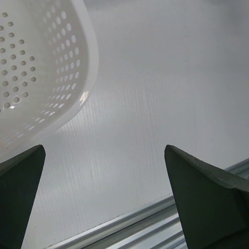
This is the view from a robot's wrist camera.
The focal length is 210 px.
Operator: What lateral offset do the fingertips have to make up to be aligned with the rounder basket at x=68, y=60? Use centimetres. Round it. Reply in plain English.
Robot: The horizontal offset in the image from the tool tip to the rounder basket at x=68, y=60 is 4 cm to the left.
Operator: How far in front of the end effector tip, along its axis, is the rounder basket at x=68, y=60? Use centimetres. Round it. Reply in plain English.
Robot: The approach depth from the fingertips to the rounder basket at x=68, y=60 is about 11 cm.
